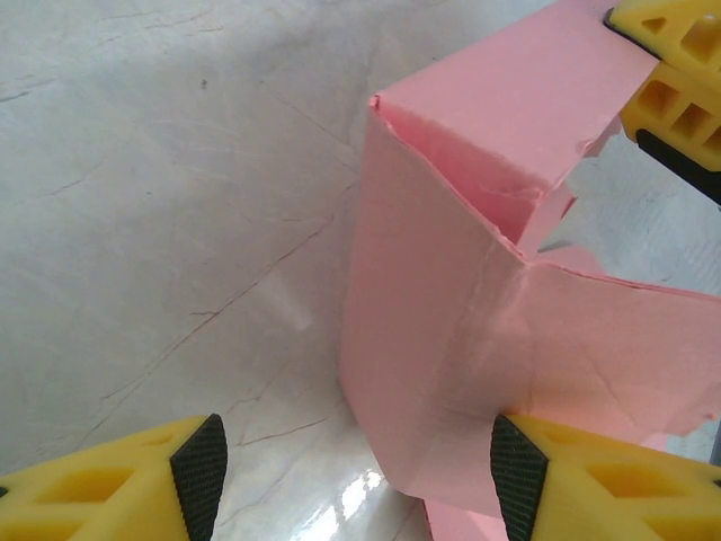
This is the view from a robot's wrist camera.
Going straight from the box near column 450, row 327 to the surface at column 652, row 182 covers 41.1 cm.
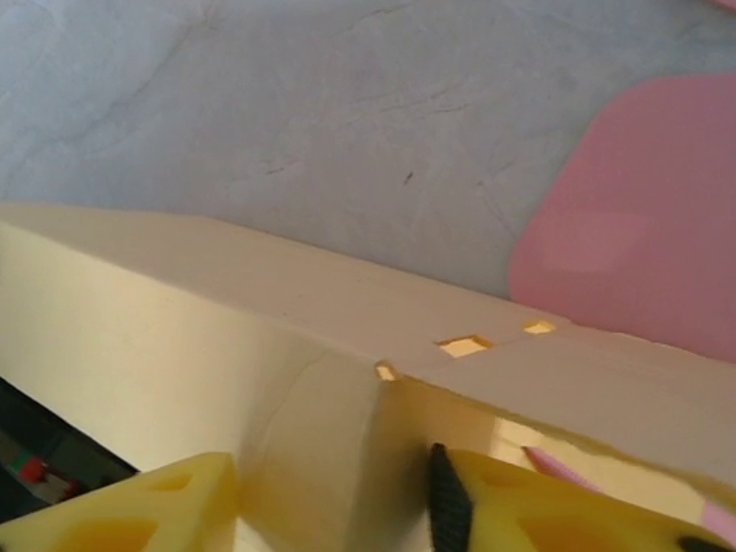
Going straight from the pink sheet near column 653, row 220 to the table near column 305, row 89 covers 12.1 cm.
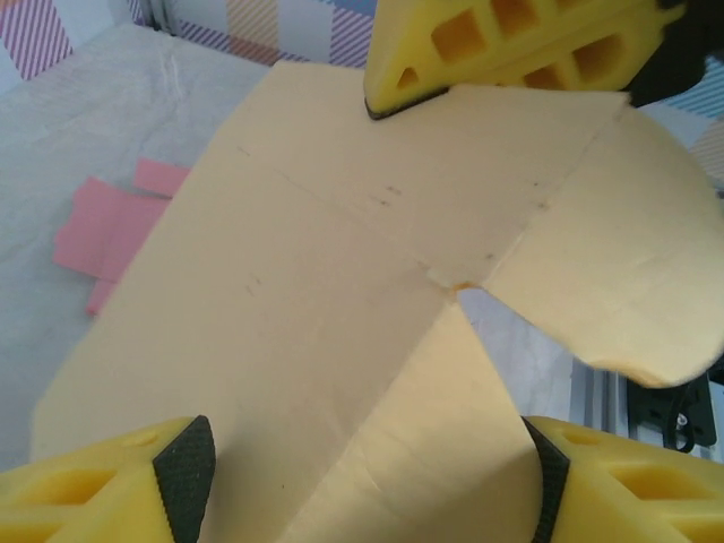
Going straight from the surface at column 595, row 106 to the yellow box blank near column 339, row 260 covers 5.4 cm.
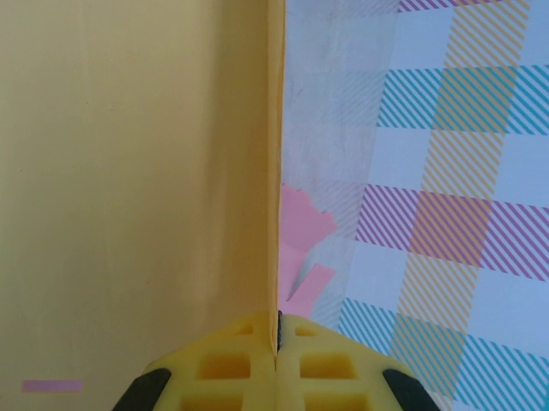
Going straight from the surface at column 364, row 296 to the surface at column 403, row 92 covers 30.7 cm.
